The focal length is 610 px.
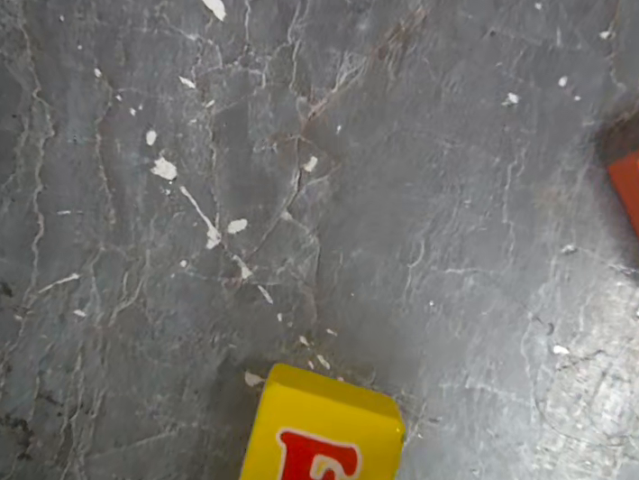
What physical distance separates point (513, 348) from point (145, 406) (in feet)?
0.268

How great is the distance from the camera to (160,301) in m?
0.135

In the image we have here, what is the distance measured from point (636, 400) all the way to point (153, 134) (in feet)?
0.394

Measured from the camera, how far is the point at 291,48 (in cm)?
13.3

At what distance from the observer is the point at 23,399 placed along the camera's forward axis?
136mm

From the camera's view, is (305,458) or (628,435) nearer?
(305,458)

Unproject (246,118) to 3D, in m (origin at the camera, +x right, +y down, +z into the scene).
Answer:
(-0.016, -0.026, 0.134)

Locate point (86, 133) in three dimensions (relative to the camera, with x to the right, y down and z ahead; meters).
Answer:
(-0.052, -0.023, 0.134)

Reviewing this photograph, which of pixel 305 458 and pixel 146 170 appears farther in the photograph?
pixel 146 170

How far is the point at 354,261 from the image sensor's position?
0.440 feet

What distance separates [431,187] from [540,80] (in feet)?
0.109

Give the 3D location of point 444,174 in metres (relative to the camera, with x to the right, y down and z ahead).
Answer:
(0.028, -0.014, 0.133)

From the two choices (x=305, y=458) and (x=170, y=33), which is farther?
(x=170, y=33)

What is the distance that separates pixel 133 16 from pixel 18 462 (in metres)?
0.095

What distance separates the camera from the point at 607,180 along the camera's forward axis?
0.133m

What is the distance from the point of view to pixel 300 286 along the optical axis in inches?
5.29

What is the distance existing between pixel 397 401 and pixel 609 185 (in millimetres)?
65

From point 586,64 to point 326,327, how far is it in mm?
80

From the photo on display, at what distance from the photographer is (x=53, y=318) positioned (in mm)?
135

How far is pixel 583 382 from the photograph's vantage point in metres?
0.134

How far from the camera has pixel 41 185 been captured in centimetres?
13.5
